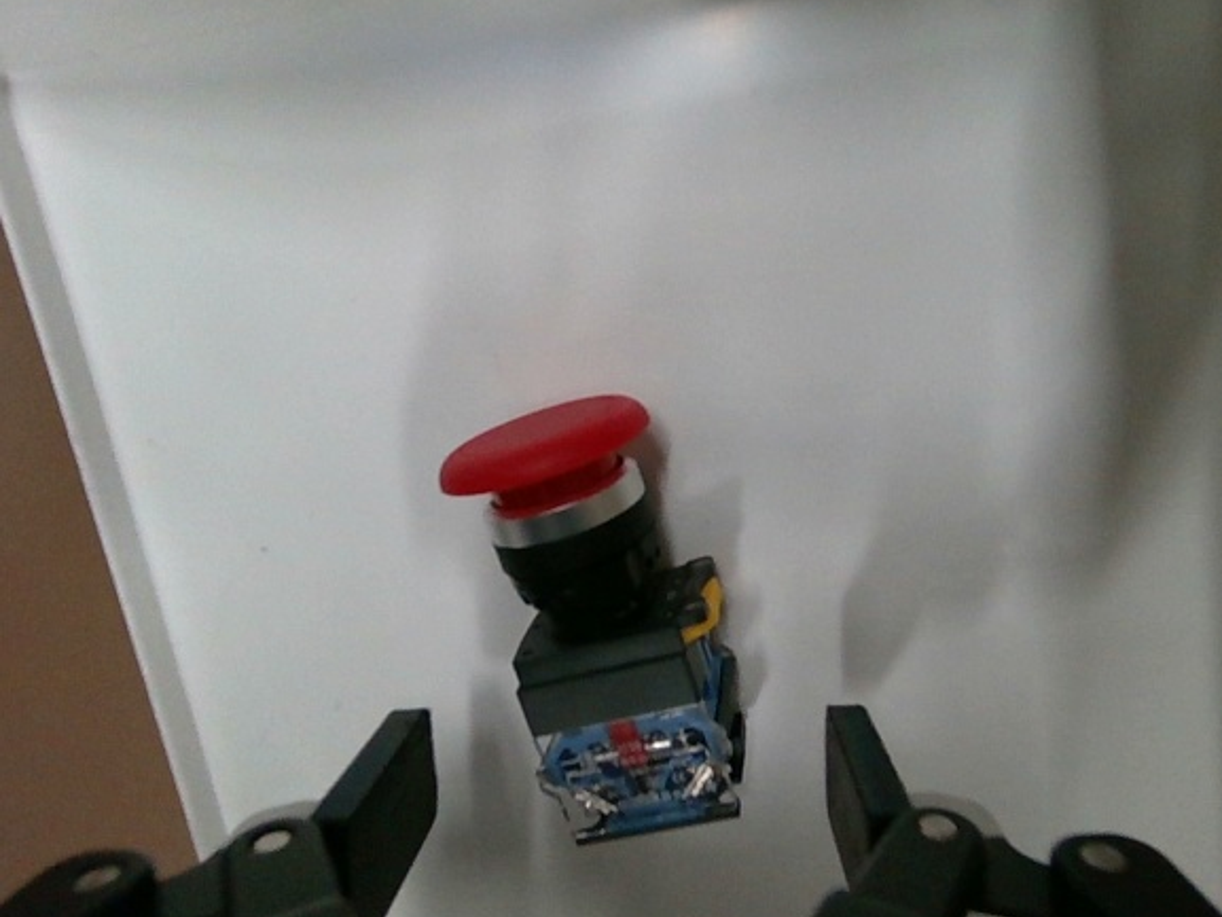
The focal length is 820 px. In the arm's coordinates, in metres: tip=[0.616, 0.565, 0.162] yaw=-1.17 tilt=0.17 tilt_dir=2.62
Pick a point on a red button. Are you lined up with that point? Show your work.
Red button: pixel (583, 562)
Spot straight below the gripper: (628, 736)
Offset right in the image ≈ -0.003 m
Offset up in the image ≈ 0.045 m
Image right, in the arm's axes = (cos(yaw), sin(yaw)) = (cos(-1.17), sin(-1.17)) = (0.390, -0.921)
Image up, in the arm's axes = (-sin(yaw), cos(yaw)) = (0.921, 0.390)
Move = offset right × image right + offset up × image up = -0.003 × (0.390, -0.921) + 0.045 × (0.921, 0.390) = (0.040, 0.020) m
Target = tip + move = (0.616, 0.565) + (0.040, 0.020) = (0.656, 0.585) m
Distance to move = √(0.040² + 0.020²) = 0.045 m
Lined up (within 0.02 m)? 0.045 ≥ 0.02, so no
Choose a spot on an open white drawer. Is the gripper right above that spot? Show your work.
Open white drawer: pixel (890, 350)
Spot straight below the gripper: (628, 736)
Offset right in the image ≈ 0.049 m
Offset up in the image ≈ 0.076 m
Image right, in the arm's axes = (cos(yaw), sin(yaw)) = (cos(-1.17), sin(-1.17)) = (0.390, -0.921)
Image up, in the arm's axes = (-sin(yaw), cos(yaw)) = (0.921, 0.390)
Move = offset right × image right + offset up × image up = 0.049 × (0.390, -0.921) + 0.076 × (0.921, 0.390) = (0.089, -0.015) m
Target = tip + move = (0.616, 0.565) + (0.089, -0.015) = (0.705, 0.550) m
Distance to move = √(0.089² + (-0.015)²) = 0.090 m
Lined up (within 0.02 m)? 0.090 ≥ 0.02, so no
